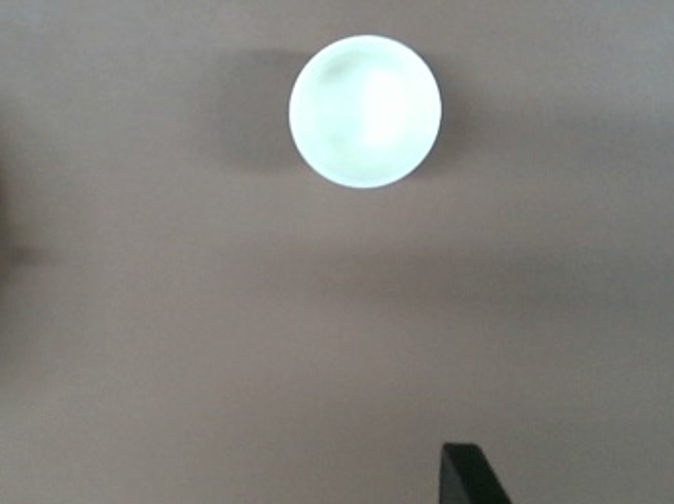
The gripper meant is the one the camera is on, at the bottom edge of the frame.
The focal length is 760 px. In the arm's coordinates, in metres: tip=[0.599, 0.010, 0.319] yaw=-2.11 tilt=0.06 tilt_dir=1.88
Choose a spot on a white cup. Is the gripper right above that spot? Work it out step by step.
White cup: pixel (364, 106)
Spot straight below the gripper: (268, 228)
Offset right in the picture ≈ 0.056 m
Offset up in the picture ≈ 0.076 m
Picture right, in the arm's axes = (cos(yaw), sin(yaw)) = (cos(-2.11), sin(-2.11)) = (-0.513, -0.858)
Picture up, in the arm's axes = (-sin(yaw), cos(yaw)) = (0.858, -0.513)
Move = offset right × picture right + offset up × picture up = 0.056 × (-0.513, -0.858) + 0.076 × (0.858, -0.513) = (0.036, -0.087) m
Target = tip + move = (0.599, 0.010) + (0.036, -0.087) = (0.635, -0.077) m
Length of the move = √(0.036² + (-0.087)²) = 0.094 m
Lined up (within 0.02 m)? 0.094 ≥ 0.02, so no
